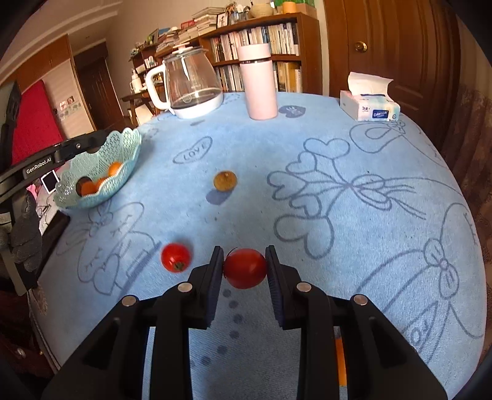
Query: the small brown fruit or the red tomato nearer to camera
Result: The red tomato is closer to the camera.
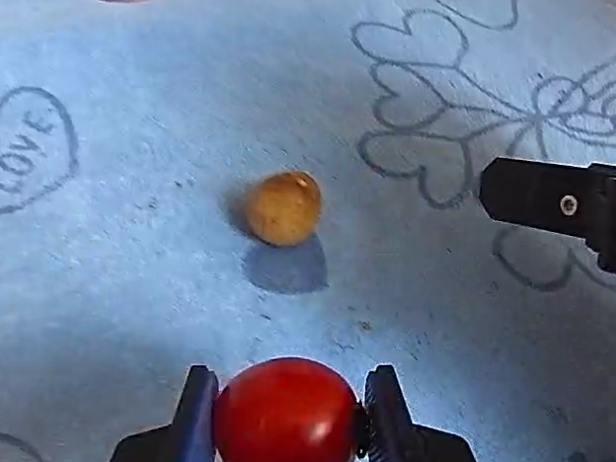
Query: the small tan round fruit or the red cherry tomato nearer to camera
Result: The red cherry tomato is closer to the camera.
